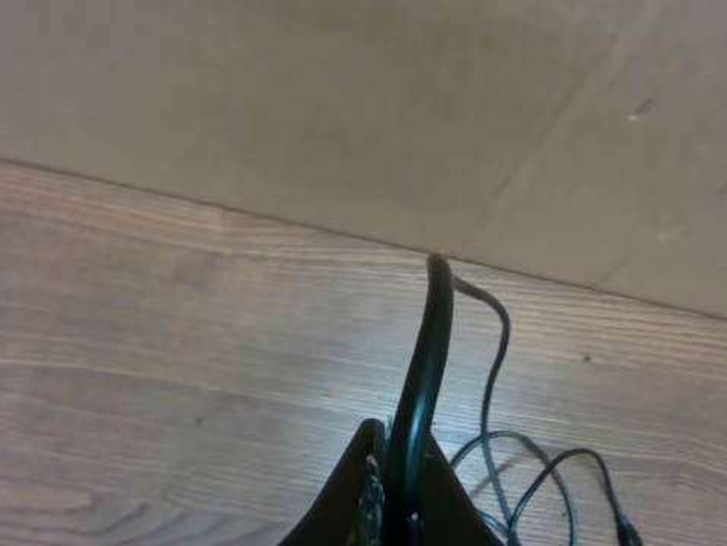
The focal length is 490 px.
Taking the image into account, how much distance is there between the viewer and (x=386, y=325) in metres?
0.451

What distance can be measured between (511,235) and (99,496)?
0.385 metres

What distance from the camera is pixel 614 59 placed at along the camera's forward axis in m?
0.253

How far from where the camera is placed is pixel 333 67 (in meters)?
0.300

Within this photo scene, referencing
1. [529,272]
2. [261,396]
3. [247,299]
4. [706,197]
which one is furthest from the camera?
[529,272]

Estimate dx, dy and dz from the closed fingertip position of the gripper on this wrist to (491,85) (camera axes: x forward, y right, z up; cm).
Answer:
(19.1, 6.9, 14.5)

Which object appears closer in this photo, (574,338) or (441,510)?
(441,510)

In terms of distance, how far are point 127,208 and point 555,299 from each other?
16.40 inches

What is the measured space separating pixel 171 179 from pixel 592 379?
43.0 cm

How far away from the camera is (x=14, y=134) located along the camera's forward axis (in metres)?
0.434

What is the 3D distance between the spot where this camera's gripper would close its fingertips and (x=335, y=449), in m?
0.332

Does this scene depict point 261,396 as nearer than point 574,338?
Yes

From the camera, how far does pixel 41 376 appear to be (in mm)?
406

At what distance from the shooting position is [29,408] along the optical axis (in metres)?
0.397

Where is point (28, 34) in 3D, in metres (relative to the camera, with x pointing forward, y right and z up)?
(0.328, -0.212, 0.152)

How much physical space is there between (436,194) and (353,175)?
0.069 metres

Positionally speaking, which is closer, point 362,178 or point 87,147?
point 362,178

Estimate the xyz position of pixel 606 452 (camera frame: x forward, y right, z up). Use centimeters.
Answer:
(42.6, 22.0, -16.2)

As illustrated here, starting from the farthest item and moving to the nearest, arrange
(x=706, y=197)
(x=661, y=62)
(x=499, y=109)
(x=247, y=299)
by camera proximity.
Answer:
(x=247, y=299), (x=706, y=197), (x=499, y=109), (x=661, y=62)

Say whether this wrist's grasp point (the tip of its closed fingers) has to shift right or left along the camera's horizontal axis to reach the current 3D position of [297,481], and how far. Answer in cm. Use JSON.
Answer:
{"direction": "left", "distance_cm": 5.8}

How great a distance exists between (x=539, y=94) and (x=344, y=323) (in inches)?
9.98

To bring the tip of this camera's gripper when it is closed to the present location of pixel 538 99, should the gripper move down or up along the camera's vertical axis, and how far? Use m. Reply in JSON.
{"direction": "up", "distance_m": 0.138}

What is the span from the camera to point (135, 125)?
15.41 inches

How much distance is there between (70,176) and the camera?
47.5cm

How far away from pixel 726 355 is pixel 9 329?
662 millimetres

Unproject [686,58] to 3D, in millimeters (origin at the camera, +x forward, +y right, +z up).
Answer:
(243, 170, 113)

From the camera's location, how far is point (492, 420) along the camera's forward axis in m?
0.428
